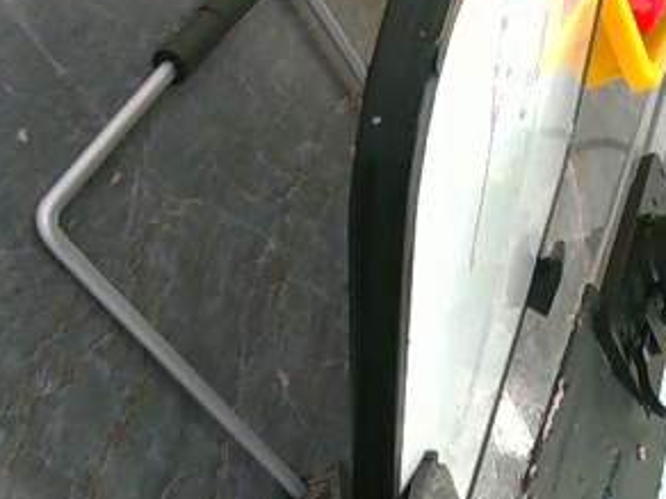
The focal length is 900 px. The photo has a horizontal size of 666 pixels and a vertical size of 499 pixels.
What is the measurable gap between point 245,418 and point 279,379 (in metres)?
0.019

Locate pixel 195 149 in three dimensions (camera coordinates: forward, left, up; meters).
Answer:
(0.259, 0.038, 0.027)

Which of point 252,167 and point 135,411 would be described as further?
point 252,167

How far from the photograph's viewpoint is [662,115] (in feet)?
2.214

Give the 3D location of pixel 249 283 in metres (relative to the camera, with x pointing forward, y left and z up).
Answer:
(0.260, 0.024, -0.010)

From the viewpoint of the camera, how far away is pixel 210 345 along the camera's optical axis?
0.793 ft

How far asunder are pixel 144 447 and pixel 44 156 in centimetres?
7.2

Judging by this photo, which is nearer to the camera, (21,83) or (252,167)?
(21,83)

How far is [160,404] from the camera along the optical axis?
22.2 cm

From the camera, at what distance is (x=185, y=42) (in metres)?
0.258

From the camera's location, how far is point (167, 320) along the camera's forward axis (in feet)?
0.763

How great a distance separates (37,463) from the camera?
0.628 ft

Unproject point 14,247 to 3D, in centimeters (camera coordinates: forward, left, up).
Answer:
(20.3, 7.0, 0.0)

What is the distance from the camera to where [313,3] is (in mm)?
326

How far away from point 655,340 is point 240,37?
0.324 metres

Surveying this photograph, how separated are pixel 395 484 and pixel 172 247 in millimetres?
143

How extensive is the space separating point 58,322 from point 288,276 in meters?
0.085

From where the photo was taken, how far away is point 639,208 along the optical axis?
0.541 m

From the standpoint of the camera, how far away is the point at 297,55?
311 mm

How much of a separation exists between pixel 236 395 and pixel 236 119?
85 millimetres
